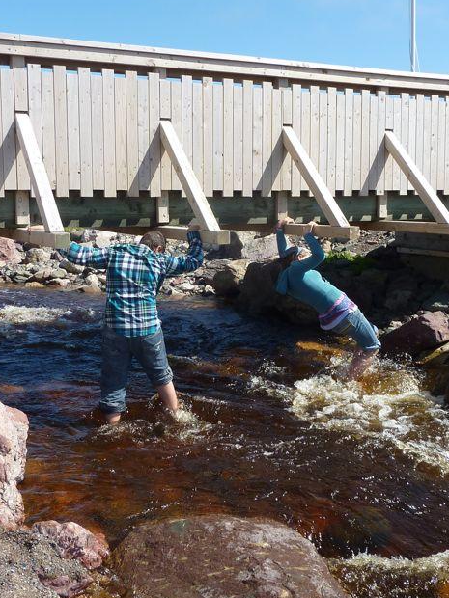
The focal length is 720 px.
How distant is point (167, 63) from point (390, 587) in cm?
731

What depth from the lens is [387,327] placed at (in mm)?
13825

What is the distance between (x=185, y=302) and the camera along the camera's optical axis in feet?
60.4

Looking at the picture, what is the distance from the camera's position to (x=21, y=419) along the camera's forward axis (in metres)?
6.94

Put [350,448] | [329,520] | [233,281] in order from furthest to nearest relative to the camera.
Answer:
[233,281]
[350,448]
[329,520]

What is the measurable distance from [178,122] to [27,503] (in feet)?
19.6

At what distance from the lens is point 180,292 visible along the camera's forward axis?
19.8 metres

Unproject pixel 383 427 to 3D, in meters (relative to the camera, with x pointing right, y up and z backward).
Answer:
(1.79, -1.44, -8.11)

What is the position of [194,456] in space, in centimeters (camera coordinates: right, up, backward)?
(-29, -153, -703)

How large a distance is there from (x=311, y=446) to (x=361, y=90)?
22.2ft

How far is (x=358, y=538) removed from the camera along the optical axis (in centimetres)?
558

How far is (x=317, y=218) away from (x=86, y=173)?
403cm

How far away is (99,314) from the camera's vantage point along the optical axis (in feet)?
53.0

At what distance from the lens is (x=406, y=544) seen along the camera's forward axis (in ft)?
18.2

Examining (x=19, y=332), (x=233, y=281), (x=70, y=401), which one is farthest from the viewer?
(x=233, y=281)

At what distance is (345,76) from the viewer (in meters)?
11.5

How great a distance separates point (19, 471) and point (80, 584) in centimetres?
156

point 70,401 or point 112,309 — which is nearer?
point 112,309

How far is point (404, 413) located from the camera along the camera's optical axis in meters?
8.76

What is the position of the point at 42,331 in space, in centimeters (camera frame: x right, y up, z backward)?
(-355, -63, -1405)

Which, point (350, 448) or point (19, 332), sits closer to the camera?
point (350, 448)

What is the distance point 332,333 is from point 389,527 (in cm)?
798
